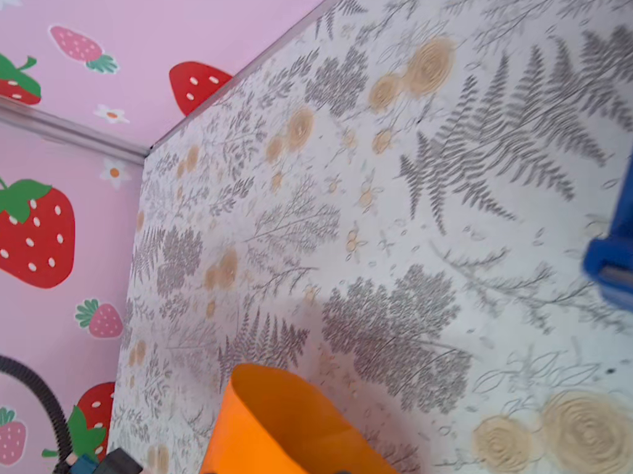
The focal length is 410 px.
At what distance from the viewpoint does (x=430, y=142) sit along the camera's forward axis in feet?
1.004

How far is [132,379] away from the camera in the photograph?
654 mm

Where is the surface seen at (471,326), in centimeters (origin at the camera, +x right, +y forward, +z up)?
(9.1, 25.7, -5.1)

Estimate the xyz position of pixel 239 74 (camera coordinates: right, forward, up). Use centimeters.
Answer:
(-11.4, 60.0, 21.6)

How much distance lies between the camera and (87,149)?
79.9 centimetres

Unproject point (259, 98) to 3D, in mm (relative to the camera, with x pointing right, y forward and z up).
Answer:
(-72, 503, 154)

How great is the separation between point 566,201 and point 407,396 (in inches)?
5.62

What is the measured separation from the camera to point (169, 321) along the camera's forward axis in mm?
585

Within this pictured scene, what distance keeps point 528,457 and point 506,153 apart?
0.521 feet

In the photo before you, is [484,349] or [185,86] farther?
[185,86]

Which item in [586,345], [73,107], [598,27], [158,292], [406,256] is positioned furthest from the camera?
[73,107]

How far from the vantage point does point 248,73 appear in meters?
0.536

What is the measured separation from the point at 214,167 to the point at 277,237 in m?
0.193

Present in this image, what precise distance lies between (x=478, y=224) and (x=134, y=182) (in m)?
0.770

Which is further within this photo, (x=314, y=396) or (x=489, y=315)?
(x=314, y=396)

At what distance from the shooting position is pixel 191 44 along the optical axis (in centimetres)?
55.0

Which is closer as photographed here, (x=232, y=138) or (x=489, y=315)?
(x=489, y=315)

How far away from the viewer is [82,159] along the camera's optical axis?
0.791 m

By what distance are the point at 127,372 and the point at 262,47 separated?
0.529 meters

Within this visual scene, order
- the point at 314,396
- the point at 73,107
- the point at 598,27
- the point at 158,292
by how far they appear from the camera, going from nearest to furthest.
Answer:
the point at 598,27 → the point at 314,396 → the point at 158,292 → the point at 73,107

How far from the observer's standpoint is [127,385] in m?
0.668

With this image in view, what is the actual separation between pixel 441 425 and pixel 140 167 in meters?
0.803

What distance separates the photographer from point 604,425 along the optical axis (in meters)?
0.201
